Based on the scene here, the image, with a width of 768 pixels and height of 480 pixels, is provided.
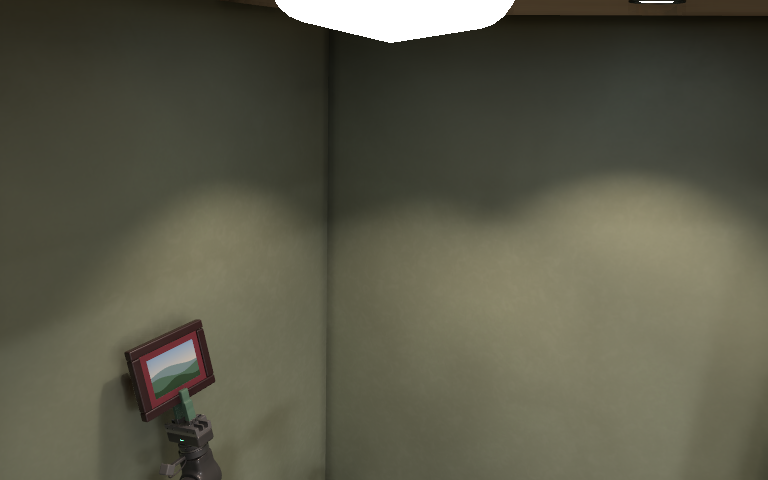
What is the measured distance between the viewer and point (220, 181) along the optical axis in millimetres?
1460

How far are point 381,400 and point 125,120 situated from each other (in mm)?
1229

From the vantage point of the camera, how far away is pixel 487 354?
67.77 inches

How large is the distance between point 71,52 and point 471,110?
0.948m

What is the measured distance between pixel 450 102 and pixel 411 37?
98.3 cm

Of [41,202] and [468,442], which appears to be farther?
[468,442]

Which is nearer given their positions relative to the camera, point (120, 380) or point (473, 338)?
point (120, 380)

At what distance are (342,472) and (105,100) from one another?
5.171 feet

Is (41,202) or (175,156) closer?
(41,202)

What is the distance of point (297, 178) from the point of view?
172.6 cm

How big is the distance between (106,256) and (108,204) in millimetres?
110

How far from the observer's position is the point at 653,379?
4.891 feet

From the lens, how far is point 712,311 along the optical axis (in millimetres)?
1380

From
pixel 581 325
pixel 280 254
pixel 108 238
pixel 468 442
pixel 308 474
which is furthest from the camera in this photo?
pixel 308 474

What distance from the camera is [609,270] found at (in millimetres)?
1479

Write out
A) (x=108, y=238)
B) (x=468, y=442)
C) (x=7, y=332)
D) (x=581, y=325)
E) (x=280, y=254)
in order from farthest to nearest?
(x=468, y=442), (x=280, y=254), (x=581, y=325), (x=108, y=238), (x=7, y=332)

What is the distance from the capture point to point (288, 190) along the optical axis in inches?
66.94

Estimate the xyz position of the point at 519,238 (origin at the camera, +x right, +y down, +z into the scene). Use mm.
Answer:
(369, -4, 1581)

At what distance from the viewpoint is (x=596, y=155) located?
56.15 inches

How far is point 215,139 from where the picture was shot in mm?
1419

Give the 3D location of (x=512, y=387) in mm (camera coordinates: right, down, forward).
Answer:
(378, 434, 1706)

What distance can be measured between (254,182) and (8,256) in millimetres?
643

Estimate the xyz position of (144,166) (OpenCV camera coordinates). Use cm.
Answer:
(-51.9, -15.9, 125.8)
